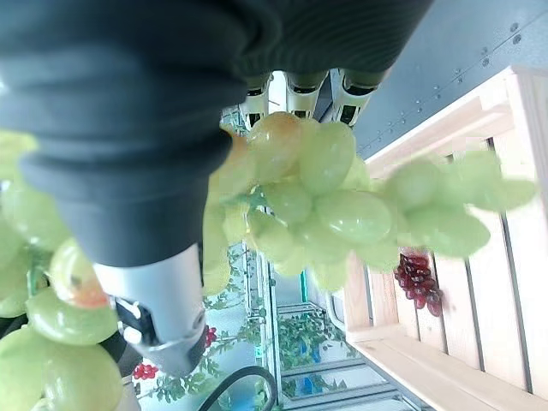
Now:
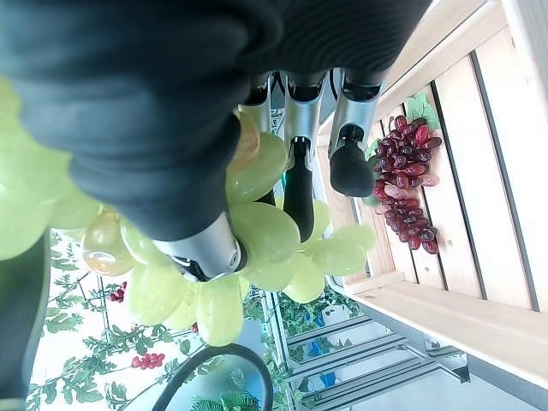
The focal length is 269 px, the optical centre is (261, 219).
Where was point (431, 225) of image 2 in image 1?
[438, 287]
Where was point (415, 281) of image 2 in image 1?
[417, 337]
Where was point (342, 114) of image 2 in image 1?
moved
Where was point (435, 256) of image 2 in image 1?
[438, 318]
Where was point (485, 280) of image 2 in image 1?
[485, 352]
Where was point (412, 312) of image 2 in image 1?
[410, 373]
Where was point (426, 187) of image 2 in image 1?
[436, 250]
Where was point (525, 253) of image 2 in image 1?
[523, 334]
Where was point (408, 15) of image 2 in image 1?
on the gripper
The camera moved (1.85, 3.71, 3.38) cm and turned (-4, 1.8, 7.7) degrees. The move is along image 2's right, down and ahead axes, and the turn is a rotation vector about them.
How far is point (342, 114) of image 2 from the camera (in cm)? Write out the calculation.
Match in image 1: it moved, so can't triangulate
Depth by eye ≈ 13.3 cm
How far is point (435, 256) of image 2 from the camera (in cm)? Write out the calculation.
Match in image 1: (438, 318)
Lens distortion: small
Without the rotation = (438, 318) rotated by (4, -1.8, -7.7) degrees = (433, 273)
Shift in y = 273 - 256 = 17 px
Pixels from centre = 273 - 219 = 54 px
Depth = (focal length · move down - pixels from centre · move ahead) / shift = (269 · 3.71 - 54 · 3.38) / 17 = (997.99 - 182.52) / 17 = 815.47 / 17 = 48.0 cm
